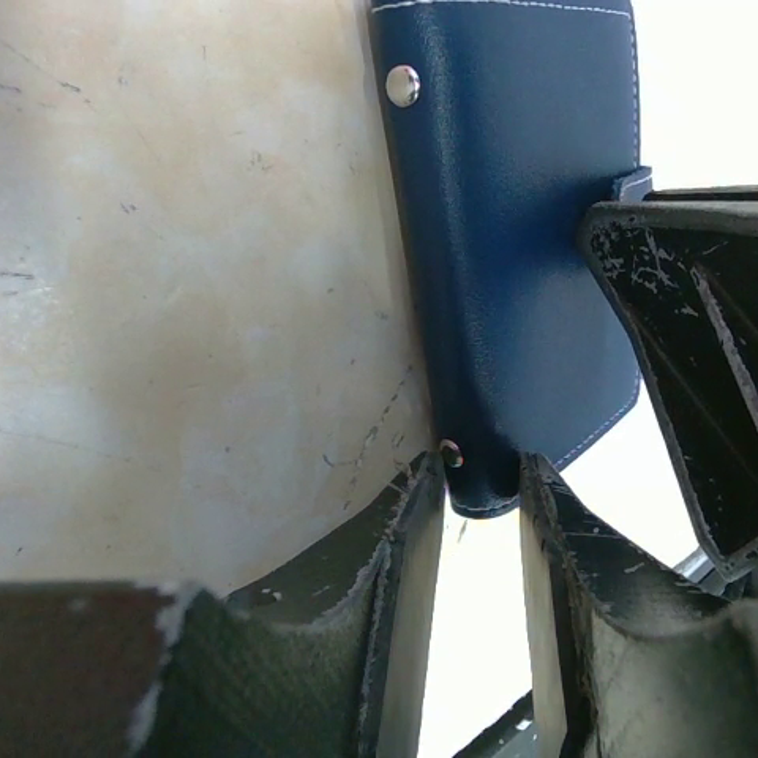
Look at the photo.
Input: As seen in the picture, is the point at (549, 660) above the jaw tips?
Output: No.
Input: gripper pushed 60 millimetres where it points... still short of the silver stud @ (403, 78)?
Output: No
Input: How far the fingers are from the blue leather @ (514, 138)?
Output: approx 2.7 inches
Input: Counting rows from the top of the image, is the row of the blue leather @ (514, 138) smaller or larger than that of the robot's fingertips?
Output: The row number is smaller for the blue leather @ (514, 138).
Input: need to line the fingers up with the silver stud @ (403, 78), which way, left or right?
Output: Left, that's it.
